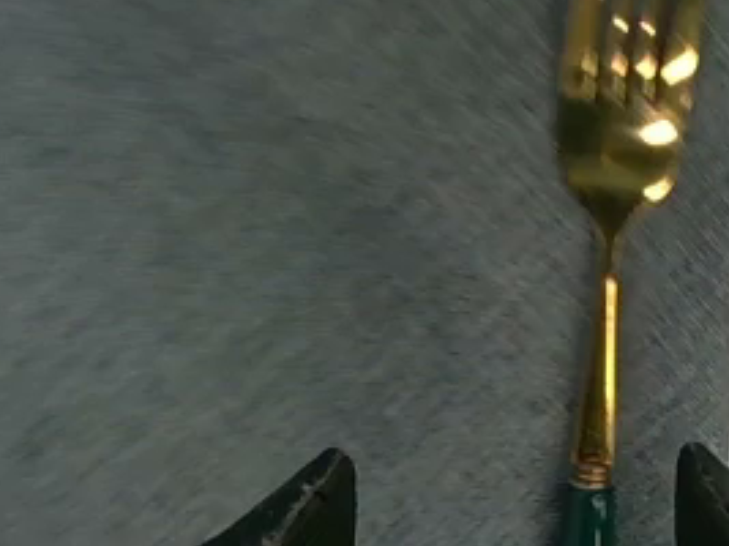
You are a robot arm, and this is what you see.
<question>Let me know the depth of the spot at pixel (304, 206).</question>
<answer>0.21 m</answer>
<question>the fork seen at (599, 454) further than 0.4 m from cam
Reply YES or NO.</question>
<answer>NO</answer>
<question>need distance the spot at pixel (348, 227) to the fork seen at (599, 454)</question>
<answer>0.07 m</answer>
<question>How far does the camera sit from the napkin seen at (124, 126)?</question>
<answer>0.21 m</answer>
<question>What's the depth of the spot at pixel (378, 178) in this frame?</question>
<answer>0.21 m</answer>
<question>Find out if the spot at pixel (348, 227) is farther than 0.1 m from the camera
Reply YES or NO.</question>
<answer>YES</answer>
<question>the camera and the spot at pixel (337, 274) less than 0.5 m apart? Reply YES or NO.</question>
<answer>YES</answer>
